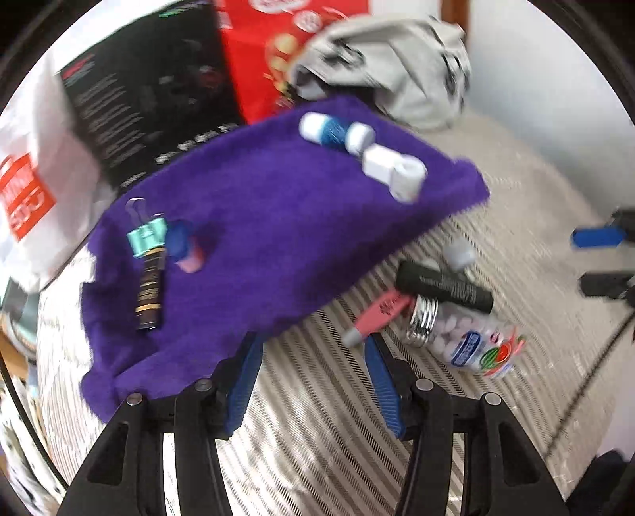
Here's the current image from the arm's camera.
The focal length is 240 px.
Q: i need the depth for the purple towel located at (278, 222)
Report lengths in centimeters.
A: 20
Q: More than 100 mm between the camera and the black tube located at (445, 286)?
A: yes
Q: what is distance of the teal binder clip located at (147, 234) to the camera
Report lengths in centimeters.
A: 19
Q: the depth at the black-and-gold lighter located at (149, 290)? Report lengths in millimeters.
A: 165
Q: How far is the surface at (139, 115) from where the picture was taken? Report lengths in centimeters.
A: 20
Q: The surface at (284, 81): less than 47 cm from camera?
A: yes
